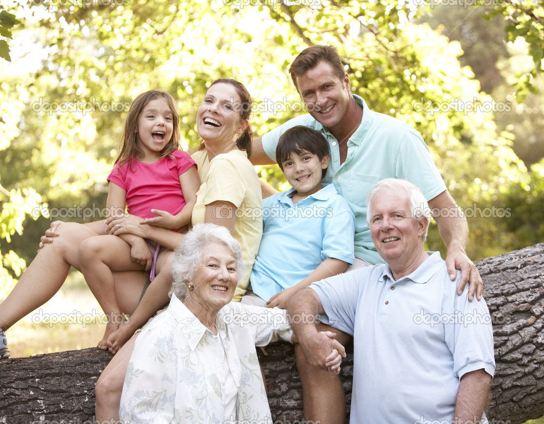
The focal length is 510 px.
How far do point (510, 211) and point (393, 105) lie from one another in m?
4.32

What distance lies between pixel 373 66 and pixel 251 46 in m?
1.79

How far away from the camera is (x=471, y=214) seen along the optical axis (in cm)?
935

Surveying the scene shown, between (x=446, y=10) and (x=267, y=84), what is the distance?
655 inches

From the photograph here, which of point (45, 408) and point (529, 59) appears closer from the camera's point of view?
point (45, 408)

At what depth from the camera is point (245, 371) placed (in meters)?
2.45

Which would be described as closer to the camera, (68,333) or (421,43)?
(421,43)

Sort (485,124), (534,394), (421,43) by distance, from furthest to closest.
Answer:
(485,124) → (421,43) → (534,394)

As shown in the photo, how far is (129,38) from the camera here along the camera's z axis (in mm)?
6625

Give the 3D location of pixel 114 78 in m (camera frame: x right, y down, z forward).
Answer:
(-2.21, -1.88, 7.16)

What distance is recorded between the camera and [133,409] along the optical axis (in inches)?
80.8

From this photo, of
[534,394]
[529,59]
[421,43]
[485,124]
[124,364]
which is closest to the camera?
[124,364]

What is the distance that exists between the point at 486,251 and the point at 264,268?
687cm

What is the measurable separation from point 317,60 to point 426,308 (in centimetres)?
170

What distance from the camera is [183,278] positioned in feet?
7.98

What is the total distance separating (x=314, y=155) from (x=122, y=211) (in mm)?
1214

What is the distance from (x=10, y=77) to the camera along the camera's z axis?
9.96 meters

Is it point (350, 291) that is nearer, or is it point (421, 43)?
point (350, 291)

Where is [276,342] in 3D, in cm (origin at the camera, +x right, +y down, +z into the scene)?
(3, 72, 280)

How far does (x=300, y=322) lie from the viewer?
2539mm

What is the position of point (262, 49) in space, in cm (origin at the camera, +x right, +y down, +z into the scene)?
(-13, -230, 720)

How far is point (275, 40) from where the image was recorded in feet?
19.4

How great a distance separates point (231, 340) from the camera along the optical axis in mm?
2443
